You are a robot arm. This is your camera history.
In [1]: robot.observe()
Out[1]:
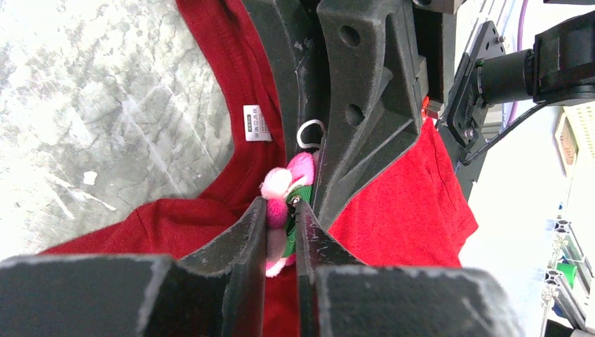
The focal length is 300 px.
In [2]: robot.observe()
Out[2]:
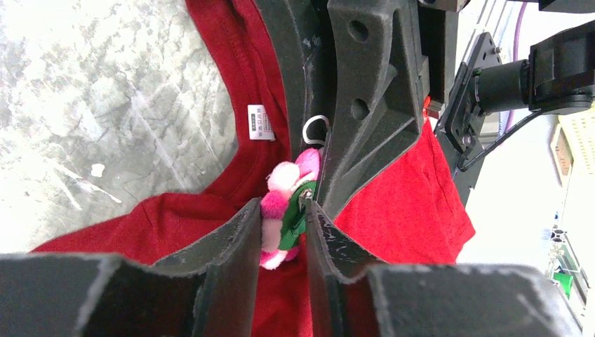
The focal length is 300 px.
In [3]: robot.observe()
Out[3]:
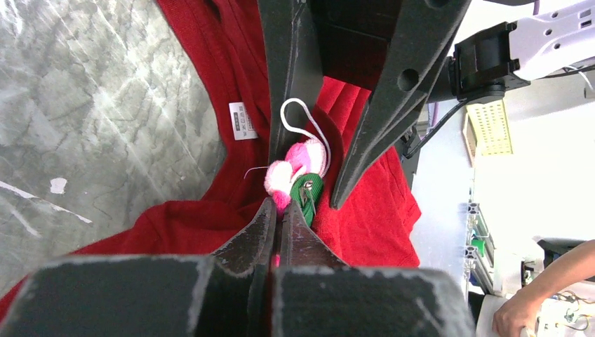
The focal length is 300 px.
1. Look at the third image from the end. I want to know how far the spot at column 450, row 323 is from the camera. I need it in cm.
3.0 centimeters.
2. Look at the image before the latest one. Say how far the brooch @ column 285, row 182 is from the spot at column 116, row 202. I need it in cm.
10.6 centimeters.
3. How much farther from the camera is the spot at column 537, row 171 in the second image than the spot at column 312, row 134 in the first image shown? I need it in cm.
46.0 centimeters.
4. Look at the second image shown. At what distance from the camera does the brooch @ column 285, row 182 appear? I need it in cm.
13.8 centimeters.
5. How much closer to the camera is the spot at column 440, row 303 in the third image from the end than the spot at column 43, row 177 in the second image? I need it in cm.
12.3 centimeters.
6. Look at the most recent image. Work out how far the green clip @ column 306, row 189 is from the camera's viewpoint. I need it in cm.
15.5 centimeters.
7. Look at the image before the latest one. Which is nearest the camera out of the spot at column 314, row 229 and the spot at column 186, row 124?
The spot at column 314, row 229.
